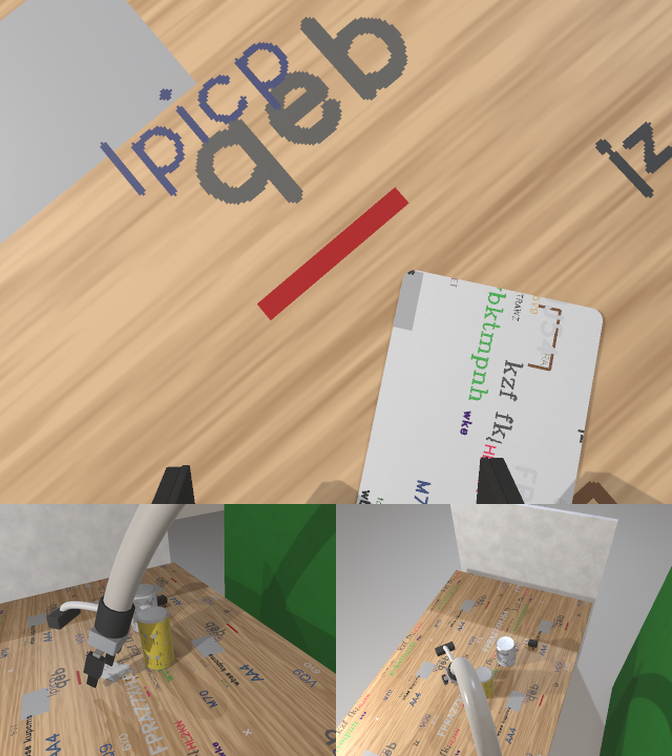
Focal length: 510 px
Input: From the camera's point of view, is the card at pixel [480, 394] more than 7.3 centimeters away?
A) Yes
B) No
Output: A) Yes
Input: Does the surface at [8, 443] sit beyond the 30 centimeters mark from the camera?
A) Yes
B) No
Output: B) No
Input: The surface at [556, 190] closer than 9.6 centimeters to the lens?
A) No
B) Yes
Output: A) No
Input: please estimate depth for the surface at [177, 387]
A) 22.7 centimeters
B) 13.7 centimeters
Output: B) 13.7 centimeters
Input: Guess how far the surface at [601, 424] is from the lens.
A) 8.1 centimeters
B) 21.9 centimeters
C) 13.3 centimeters
Output: C) 13.3 centimeters
Input: Where along the depth axis is the surface at [572, 413], counting from the camera?
A) 6.7 centimeters
B) 9.4 centimeters
C) 13.3 centimeters
Output: C) 13.3 centimeters
Input: How far is the surface at [145, 55] from where the picture was taken?
A) 56.4 centimeters
B) 110.8 centimeters
C) 28.7 centimeters
D) 14.6 centimeters
Output: D) 14.6 centimeters
Input: depth of the surface at [185, 31]
A) 7.3 centimeters
B) 14.7 centimeters
C) 3.7 centimeters
Output: B) 14.7 centimeters
